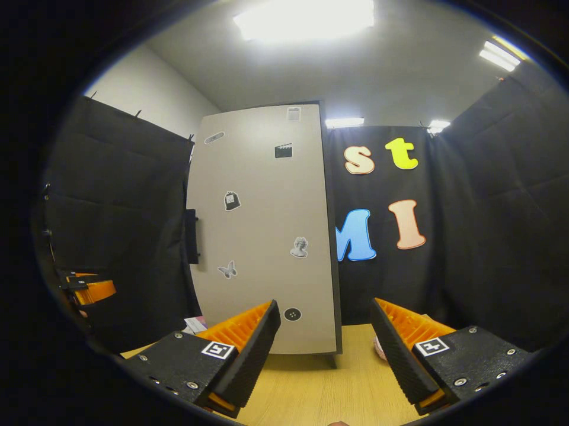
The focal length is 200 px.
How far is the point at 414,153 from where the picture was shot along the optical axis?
94.9 centimetres

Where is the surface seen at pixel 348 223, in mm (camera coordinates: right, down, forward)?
(328, 61, 934)

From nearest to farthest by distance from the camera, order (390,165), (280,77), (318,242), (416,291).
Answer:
(318,242), (416,291), (390,165), (280,77)

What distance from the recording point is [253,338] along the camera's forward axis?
92 mm

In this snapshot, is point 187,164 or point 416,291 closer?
point 416,291

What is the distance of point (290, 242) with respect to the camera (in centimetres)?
39.4

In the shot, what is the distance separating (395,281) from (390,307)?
87.4 centimetres

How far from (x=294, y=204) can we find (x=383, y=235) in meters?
0.679

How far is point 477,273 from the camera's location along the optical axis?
459 mm

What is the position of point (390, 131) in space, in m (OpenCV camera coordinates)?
(0.712, -0.677, 1.063)

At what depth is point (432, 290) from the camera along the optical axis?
2.240ft

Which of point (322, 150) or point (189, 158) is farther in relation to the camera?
point (189, 158)

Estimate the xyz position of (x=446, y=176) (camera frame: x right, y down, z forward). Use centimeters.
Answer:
(89.9, -25.5, 75.6)

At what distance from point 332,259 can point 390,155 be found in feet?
3.248

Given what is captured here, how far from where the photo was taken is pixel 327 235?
0.389m

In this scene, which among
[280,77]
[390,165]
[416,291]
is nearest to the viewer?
[416,291]

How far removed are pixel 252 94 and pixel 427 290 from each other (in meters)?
2.865

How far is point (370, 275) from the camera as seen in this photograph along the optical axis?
82.7 centimetres

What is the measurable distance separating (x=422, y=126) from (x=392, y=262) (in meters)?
1.152

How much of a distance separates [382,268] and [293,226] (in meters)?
0.686

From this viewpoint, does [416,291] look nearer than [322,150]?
No

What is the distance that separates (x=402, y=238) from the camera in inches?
32.42

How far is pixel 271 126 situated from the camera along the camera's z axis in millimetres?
454
